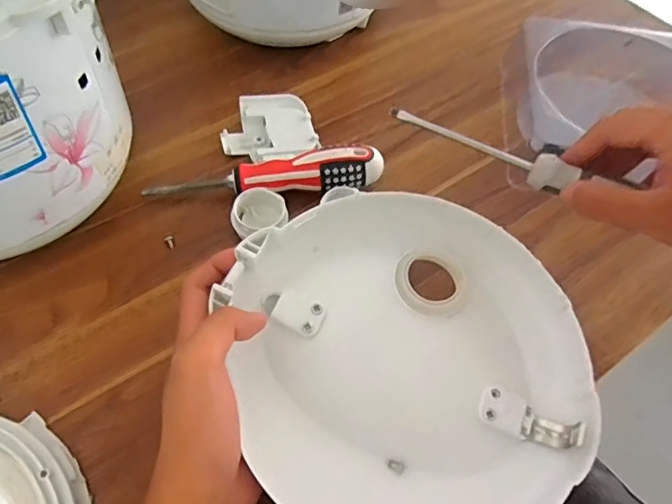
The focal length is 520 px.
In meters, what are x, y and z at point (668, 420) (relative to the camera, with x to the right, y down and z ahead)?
(0.298, 0.152, 0.491)

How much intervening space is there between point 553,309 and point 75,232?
334mm

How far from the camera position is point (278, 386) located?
0.997ft

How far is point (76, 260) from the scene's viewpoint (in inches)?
14.26

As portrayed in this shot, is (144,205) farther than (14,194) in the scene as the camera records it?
Yes

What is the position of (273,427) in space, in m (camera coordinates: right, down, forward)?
(-0.036, 0.101, 0.295)

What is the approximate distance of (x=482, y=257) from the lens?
1.107 ft

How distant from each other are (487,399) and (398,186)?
0.20 metres

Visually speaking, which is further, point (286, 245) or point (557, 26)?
point (557, 26)

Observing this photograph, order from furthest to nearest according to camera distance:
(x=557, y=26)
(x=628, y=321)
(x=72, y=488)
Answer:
(x=557, y=26), (x=628, y=321), (x=72, y=488)

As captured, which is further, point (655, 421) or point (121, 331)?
point (655, 421)

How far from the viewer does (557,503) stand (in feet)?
0.89

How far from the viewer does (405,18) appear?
545 millimetres

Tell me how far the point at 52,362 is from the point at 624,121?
37.7 centimetres

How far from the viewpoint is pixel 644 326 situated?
38.2 cm

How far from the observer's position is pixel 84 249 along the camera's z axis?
0.37 meters

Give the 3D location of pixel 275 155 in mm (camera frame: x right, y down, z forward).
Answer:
(-51, -79, 425)

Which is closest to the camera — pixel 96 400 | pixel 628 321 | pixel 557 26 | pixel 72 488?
pixel 72 488

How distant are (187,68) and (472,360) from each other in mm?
363

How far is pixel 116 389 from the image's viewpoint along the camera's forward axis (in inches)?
12.62

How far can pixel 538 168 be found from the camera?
1.119ft

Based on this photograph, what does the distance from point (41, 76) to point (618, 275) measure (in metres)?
0.40

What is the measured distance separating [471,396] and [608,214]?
0.426ft
